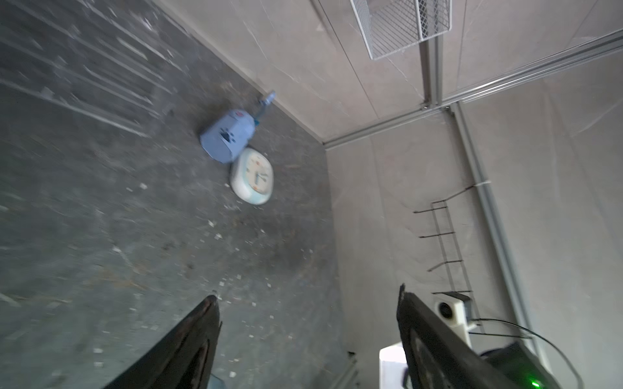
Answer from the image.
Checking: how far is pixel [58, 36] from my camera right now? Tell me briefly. Around 24.1 cm.
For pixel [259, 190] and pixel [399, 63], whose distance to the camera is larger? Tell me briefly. Probably pixel [399, 63].
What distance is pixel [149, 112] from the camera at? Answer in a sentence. It's about 31.0 cm away.
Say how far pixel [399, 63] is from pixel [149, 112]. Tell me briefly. 58.1 cm or so.
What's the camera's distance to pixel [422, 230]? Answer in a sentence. Pixel [422, 230] sits about 70.7 cm away.
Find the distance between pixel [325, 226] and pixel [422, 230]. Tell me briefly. Around 31.6 cm, point to point.
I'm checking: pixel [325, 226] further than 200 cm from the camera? No.
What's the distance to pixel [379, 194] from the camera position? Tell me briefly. Roughly 79.9 cm.
